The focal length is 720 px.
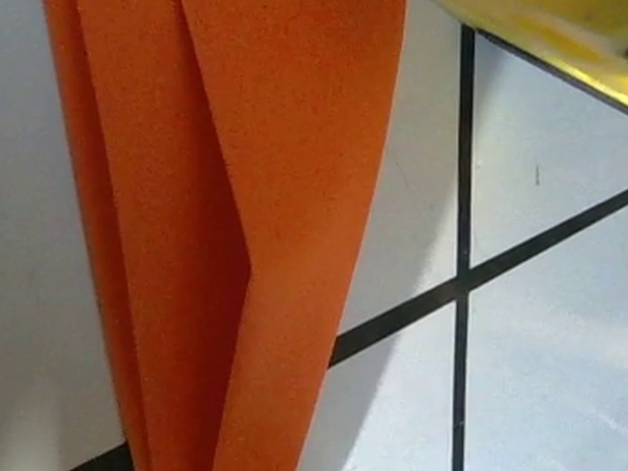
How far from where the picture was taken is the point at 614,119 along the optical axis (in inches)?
5.98

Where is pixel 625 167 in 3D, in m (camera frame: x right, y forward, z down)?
(0.069, 0.161, -0.015)

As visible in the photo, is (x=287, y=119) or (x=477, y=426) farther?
(x=477, y=426)

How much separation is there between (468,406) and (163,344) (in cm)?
7.1

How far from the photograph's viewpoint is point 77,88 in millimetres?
62

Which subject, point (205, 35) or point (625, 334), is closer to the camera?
point (205, 35)

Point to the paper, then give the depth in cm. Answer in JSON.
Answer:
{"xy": [229, 216], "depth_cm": 7.5}

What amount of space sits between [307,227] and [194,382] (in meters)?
0.022

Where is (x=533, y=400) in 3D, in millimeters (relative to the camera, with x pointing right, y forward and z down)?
(45, 146, 34)

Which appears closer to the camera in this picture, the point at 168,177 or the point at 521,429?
the point at 168,177

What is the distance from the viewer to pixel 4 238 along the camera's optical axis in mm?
59

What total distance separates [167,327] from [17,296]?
0.016m

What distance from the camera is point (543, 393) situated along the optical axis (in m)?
0.149

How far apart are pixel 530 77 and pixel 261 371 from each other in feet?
0.232

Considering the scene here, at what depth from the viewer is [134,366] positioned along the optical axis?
70mm

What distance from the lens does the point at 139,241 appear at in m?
0.068

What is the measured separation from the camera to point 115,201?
0.065m

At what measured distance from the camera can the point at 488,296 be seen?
0.405ft
